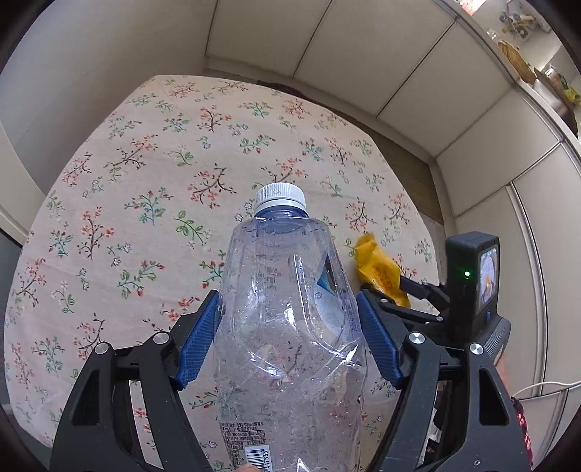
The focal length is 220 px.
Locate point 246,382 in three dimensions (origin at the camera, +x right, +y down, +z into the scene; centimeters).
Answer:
(-1.7, 5.5, 7.1)

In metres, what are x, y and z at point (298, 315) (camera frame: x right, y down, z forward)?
(0.003, 0.030, 0.082)

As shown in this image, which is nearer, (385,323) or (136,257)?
(385,323)

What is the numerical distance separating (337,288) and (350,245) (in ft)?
0.646

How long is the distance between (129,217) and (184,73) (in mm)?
769

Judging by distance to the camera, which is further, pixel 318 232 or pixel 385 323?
pixel 318 232

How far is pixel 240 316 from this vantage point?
0.272ft

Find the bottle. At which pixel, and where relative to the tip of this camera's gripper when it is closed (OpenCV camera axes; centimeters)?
(290, 326), offset (0.0, -0.1, -5.1)

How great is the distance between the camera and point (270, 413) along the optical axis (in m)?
0.065

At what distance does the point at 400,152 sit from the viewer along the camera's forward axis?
0.936 meters

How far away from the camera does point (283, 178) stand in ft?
0.912

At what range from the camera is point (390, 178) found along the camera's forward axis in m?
0.369

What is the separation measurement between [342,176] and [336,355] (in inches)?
11.25

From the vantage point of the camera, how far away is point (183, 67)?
578mm

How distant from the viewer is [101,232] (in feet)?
0.579

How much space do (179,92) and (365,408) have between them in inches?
21.03

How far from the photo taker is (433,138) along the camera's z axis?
83.9 centimetres

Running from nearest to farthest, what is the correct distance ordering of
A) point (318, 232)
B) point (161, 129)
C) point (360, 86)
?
point (318, 232), point (161, 129), point (360, 86)
